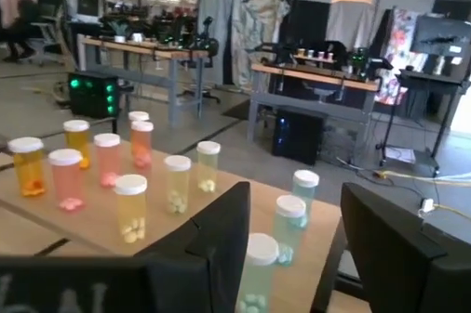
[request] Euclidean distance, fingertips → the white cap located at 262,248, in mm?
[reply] 117
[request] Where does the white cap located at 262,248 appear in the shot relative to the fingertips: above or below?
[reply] below
